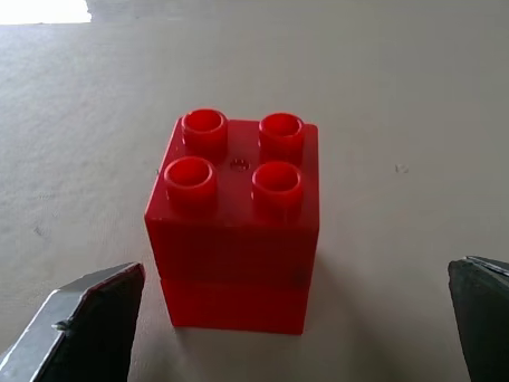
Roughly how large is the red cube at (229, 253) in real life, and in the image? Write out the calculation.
Real span ≈ 5.0 cm
Endpoints: (225, 328), (239, 120)
Span in pixels = √((239 - 225)² + (328 - 120)²) = 208 px
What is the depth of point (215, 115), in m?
0.096
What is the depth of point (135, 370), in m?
0.102
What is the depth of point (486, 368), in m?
0.083
